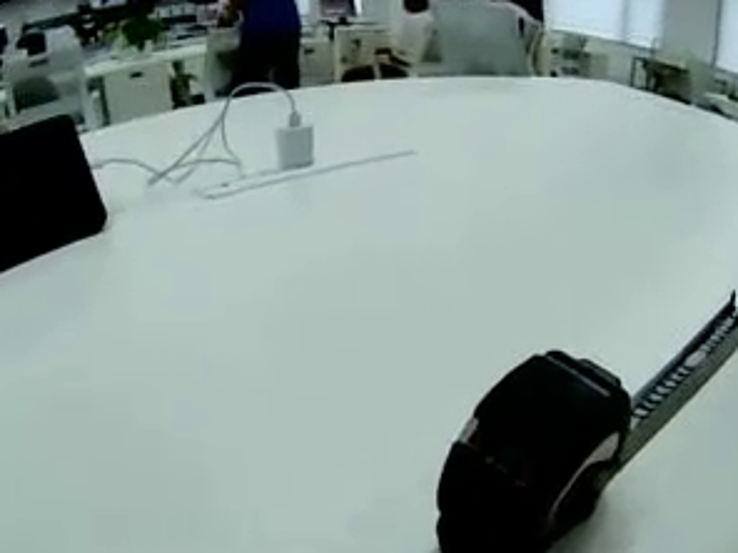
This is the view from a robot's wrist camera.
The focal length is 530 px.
<question>Estimate depth: the spot at pixel x=619, y=183.
A: 65.5cm
B: 38.8cm</question>
<answer>A</answer>
<question>Estimate depth: the spot at pixel x=676, y=145.
A: 90.3cm
B: 48.6cm</question>
<answer>A</answer>
<question>Estimate depth: the spot at pixel x=651, y=51.
A: 156.2cm
B: 684.0cm
C: 418.0cm
D: 255.5cm</question>
<answer>C</answer>
<question>Estimate depth: the spot at pixel x=238, y=474.
A: 16.7cm
B: 24.4cm</question>
<answer>B</answer>
<question>Estimate depth: the spot at pixel x=193, y=499.
A: 5.0cm
B: 10.7cm
C: 22.9cm</question>
<answer>C</answer>
<question>Estimate depth: the spot at pixel x=6, y=479.
A: 43.8cm
B: 22.9cm
C: 84.0cm</question>
<answer>B</answer>
<question>What distance is there between the spot at pixel x=676, y=145 and the spot at pixel x=213, y=457?
A: 57.0cm
B: 101.0cm</question>
<answer>B</answer>
